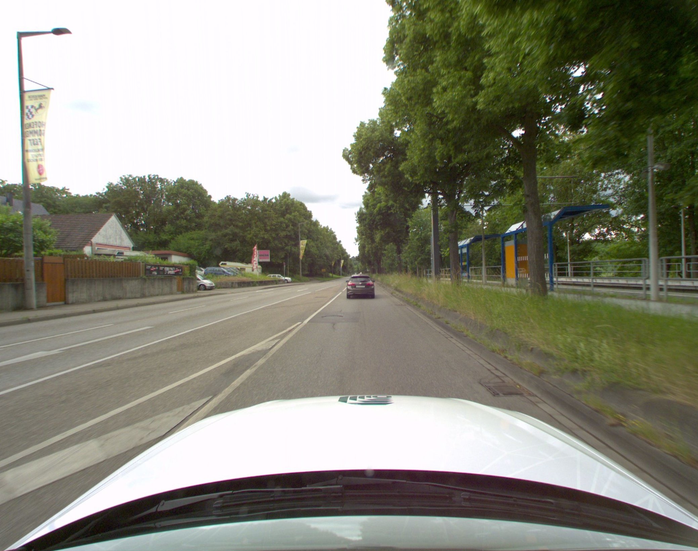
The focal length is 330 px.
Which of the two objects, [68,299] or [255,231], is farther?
[255,231]

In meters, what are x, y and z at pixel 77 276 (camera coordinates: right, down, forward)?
(-13.25, 0.06, 16.41)

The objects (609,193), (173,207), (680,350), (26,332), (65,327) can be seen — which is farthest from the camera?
(173,207)

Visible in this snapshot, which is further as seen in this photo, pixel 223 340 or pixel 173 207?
pixel 173 207

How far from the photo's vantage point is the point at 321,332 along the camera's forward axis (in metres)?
8.66

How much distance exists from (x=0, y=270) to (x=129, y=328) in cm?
790

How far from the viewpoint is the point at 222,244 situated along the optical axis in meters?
59.3

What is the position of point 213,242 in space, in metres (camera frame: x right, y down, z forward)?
(-23.72, -5.72, 58.11)

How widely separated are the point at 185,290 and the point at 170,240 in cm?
3961

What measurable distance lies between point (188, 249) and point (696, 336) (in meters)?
63.5

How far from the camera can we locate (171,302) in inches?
746

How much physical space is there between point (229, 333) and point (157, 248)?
62166 millimetres

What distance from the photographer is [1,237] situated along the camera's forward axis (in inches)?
684

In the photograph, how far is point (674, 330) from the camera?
374 cm

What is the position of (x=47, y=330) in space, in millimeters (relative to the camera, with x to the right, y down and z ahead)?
(-8491, 1528, 9540)

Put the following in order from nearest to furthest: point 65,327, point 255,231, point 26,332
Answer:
point 26,332 → point 65,327 → point 255,231

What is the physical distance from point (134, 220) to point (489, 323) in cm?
7350

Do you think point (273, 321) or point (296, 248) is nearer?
point (273, 321)

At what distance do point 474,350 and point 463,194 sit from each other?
5966 mm

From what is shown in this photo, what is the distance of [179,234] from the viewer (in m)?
63.1

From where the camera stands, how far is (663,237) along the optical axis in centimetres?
1905

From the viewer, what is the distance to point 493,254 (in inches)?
1660

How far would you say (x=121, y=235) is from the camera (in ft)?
136
